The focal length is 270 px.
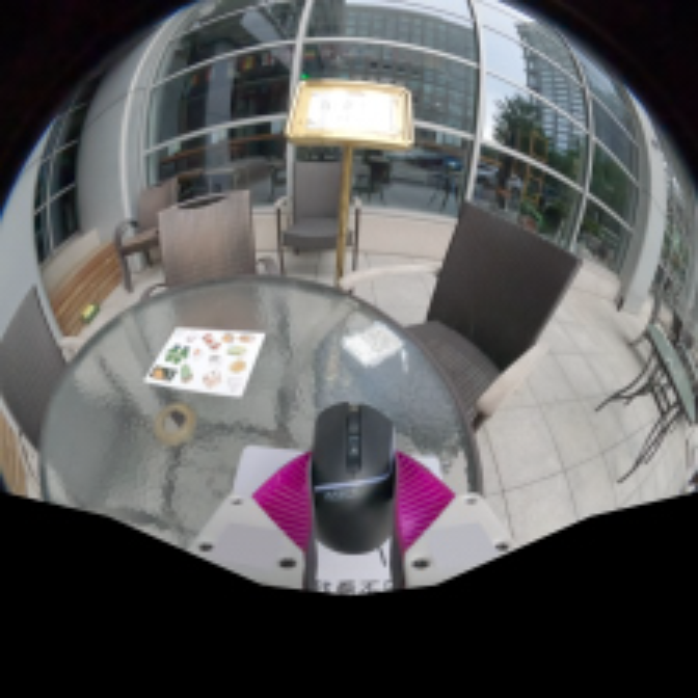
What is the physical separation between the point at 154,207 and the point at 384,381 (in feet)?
9.881

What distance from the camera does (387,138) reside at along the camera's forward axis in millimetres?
691

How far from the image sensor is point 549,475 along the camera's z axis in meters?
0.982

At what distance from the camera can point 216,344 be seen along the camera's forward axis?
0.476 meters

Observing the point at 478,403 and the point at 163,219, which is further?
the point at 163,219

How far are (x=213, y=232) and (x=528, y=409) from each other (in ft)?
6.297

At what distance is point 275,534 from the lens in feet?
0.242

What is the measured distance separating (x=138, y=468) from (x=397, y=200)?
2922 mm

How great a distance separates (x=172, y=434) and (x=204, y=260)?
3.509ft

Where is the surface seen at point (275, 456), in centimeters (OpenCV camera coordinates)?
(-9.7, 14.2, 32.8)

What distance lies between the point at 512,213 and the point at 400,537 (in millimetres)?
3352

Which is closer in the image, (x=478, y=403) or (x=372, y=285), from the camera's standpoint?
(x=478, y=403)

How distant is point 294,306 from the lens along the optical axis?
1.891 ft

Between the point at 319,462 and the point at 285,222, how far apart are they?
8.532 feet

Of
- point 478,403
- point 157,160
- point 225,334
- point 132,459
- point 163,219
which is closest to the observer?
point 132,459

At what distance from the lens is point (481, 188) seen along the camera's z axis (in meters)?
2.233

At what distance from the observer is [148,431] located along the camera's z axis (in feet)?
1.057

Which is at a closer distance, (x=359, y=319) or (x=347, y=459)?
(x=347, y=459)

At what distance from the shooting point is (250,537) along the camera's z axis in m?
0.070

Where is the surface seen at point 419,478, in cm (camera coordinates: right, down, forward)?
(3.2, 6.1, 11.4)

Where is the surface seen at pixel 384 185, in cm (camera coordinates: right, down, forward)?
(35.7, -165.5, 240.6)

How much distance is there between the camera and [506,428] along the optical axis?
1.205 m

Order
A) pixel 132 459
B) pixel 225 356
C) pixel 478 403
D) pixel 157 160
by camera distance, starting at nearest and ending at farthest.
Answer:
pixel 132 459
pixel 225 356
pixel 478 403
pixel 157 160
